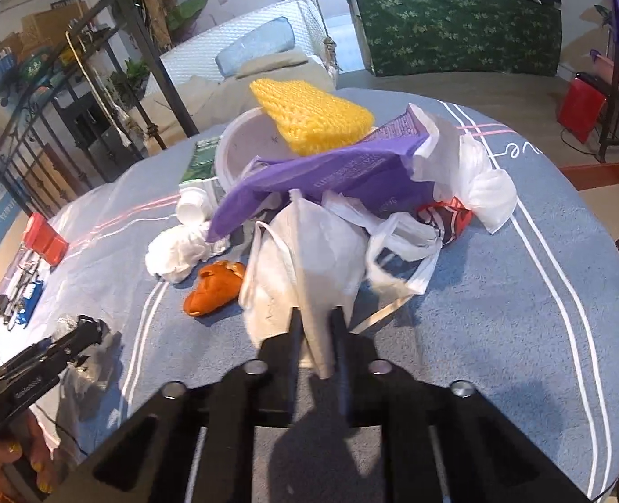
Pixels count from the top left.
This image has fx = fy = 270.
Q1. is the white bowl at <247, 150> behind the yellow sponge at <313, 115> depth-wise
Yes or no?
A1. yes

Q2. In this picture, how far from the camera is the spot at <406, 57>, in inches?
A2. approximately 60 inches

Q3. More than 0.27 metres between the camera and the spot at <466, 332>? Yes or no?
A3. no

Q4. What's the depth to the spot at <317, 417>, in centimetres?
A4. approximately 12 centimetres

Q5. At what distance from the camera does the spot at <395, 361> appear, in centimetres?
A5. approximately 13 centimetres

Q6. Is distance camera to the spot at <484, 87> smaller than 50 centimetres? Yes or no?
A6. no

